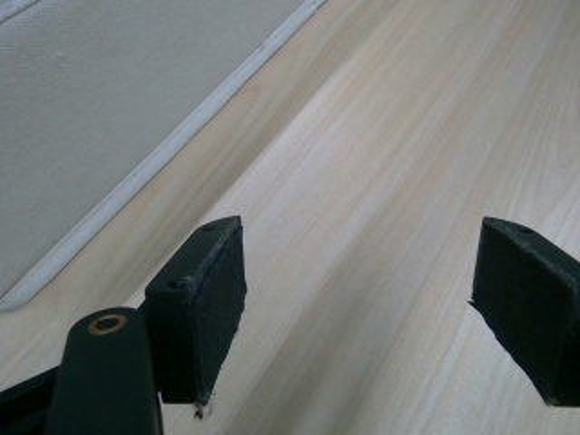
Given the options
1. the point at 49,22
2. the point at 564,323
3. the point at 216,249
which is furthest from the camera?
the point at 49,22

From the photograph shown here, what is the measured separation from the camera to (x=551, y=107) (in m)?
0.22

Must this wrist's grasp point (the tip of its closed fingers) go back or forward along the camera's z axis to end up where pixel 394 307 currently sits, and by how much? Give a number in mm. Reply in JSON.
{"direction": "forward", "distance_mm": 62}

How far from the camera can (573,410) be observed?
0.497ft

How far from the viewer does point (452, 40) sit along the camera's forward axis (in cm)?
24.3

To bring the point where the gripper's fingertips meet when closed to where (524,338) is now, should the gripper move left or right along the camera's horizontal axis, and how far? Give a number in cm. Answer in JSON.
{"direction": "right", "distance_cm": 2.8}

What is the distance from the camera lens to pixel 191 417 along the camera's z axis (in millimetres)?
157

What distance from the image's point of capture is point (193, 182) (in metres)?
0.20

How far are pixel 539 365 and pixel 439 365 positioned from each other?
9.7 cm

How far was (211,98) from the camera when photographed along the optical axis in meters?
0.21

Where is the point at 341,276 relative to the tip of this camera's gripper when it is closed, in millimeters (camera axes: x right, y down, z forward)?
(3, 21, 69)

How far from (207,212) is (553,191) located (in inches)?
7.07

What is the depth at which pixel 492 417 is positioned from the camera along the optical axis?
152 millimetres

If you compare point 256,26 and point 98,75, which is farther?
point 256,26

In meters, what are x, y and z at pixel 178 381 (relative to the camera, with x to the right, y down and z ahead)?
(-0.020, 0.030, 0.074)

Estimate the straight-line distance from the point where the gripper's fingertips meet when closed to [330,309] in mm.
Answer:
71

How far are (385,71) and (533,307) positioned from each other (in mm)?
191

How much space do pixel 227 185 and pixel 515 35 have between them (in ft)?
0.70

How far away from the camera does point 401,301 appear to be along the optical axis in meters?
0.17

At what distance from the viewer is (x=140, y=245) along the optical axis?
7.37 inches

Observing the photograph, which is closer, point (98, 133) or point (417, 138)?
point (98, 133)

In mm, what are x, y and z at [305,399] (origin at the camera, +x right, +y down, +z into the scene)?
(7, 74, 158)

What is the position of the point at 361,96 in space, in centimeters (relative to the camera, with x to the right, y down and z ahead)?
(4.2, -7.0, 22.4)

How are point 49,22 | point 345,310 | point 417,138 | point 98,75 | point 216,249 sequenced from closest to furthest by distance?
point 216,249
point 49,22
point 98,75
point 345,310
point 417,138

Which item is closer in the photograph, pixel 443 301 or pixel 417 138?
pixel 443 301

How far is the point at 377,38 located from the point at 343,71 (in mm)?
37

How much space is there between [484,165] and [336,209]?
86 millimetres
